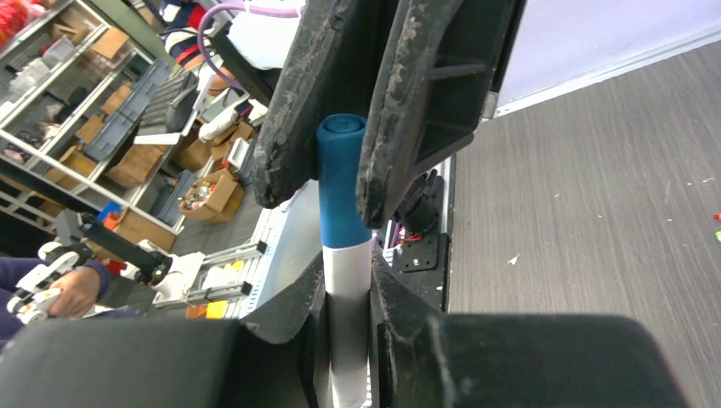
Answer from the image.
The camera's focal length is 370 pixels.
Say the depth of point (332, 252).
I'd say 9.4 centimetres.
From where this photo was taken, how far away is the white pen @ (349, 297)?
Looks like 10.1 centimetres.
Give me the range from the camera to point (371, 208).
It's 6.1 centimetres away.
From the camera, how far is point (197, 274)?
106.6 centimetres, roughly.
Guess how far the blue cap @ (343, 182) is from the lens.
Maybe 7.8 centimetres.
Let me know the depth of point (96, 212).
Maybe 351.7 centimetres.
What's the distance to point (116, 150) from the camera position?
Roughly 332.5 centimetres.
